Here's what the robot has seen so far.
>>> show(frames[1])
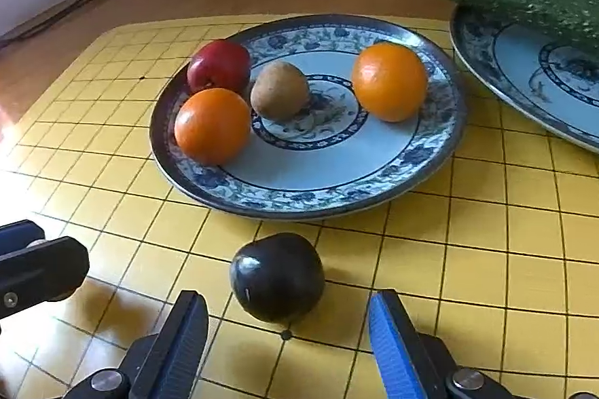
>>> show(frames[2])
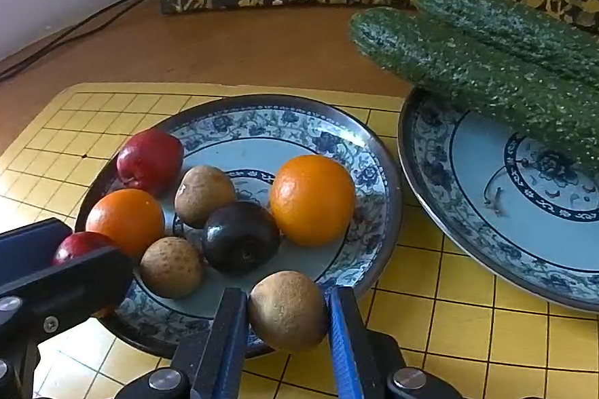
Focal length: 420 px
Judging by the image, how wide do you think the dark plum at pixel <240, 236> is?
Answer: It measures about 1.1 inches.
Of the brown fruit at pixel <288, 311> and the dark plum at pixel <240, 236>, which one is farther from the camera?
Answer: I'd go with the dark plum.
